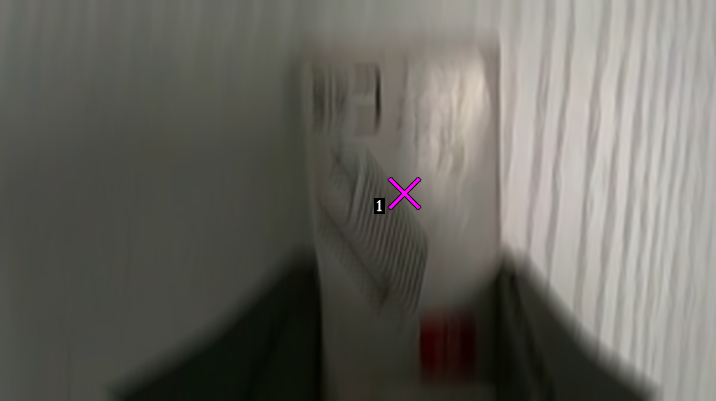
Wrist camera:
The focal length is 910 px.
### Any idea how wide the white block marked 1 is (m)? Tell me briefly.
Close to 0.028 m.

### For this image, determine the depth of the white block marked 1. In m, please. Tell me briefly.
0.136 m from the camera.

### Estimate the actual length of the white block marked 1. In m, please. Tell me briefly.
0.052 m.

